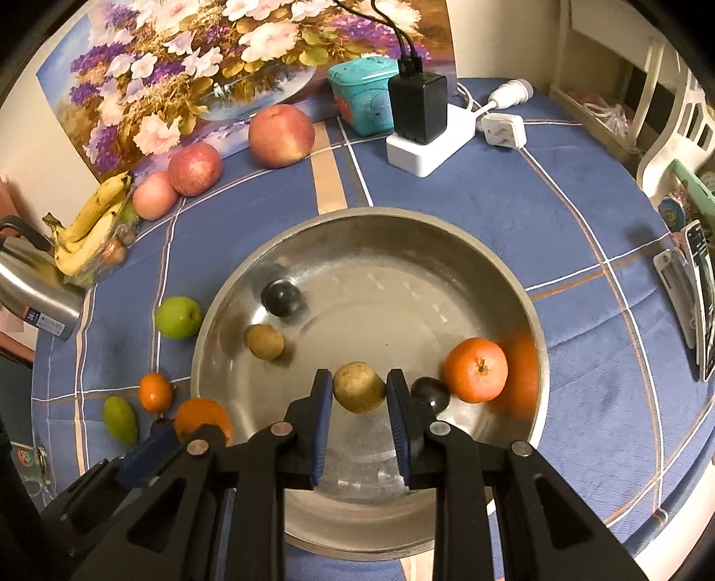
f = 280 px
Question: As seen in the photo, which lies farther from the camera: the spot at (508, 461) or the spot at (251, 108)?
Answer: the spot at (251, 108)

Question: Check whether the spot at (253, 161) lies at a greater depth than the spot at (398, 528). Answer yes or no.
Answer: yes

Question: how far away is the spot at (251, 108) from the spot at (294, 428)
Answer: 379 mm

Question: Does the camera see the spot at (294, 428) at a greater distance than the spot at (136, 231)? Answer yes or no.
Answer: no

Question: Say the depth of the spot at (493, 473).
Answer: 63 mm

Question: How distant is the spot at (493, 473) from the spot at (253, 161)?
Answer: 379 mm

